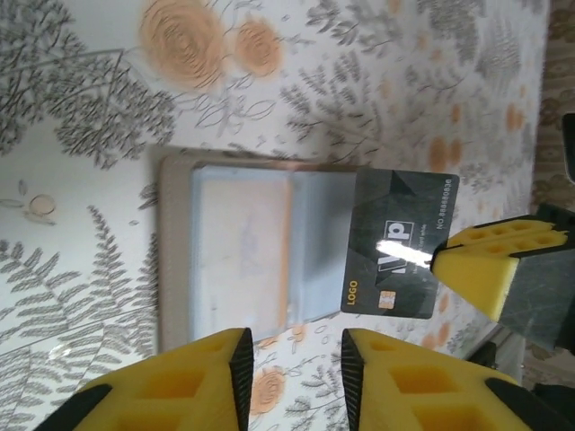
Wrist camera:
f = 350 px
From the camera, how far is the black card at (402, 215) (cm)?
Approximately 18.6 cm.
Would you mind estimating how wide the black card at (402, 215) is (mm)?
It measures about 47 mm.
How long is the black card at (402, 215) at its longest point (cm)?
Roughly 8.2 cm.
